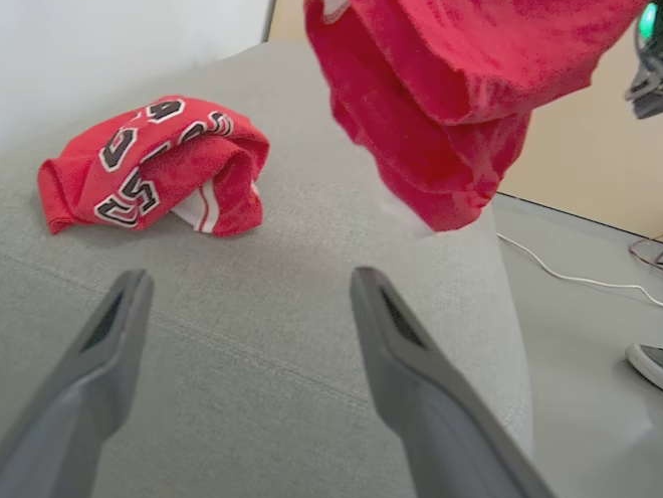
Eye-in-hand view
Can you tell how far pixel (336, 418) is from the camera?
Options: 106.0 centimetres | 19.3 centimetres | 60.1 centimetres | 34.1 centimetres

34.1 centimetres

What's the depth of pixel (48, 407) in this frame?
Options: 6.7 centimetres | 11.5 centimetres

6.7 centimetres

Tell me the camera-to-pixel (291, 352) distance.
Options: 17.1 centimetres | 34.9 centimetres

34.9 centimetres

